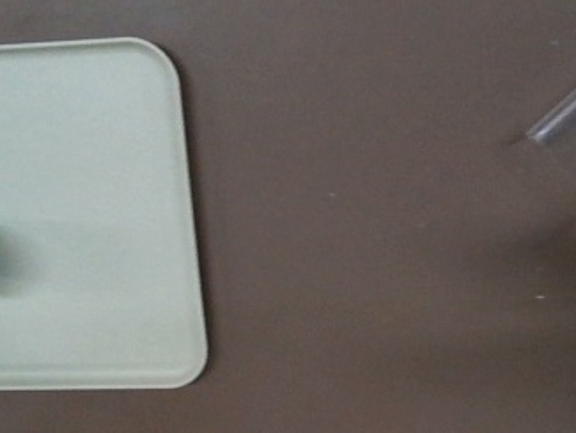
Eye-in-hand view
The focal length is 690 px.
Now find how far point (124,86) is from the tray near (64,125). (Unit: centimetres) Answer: 5.6 cm
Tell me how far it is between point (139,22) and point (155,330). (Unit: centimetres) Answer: 23.2 cm
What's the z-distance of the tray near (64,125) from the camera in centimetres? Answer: 52.7 cm
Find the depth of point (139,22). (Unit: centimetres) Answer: 50.7 cm
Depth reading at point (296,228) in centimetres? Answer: 52.0 cm
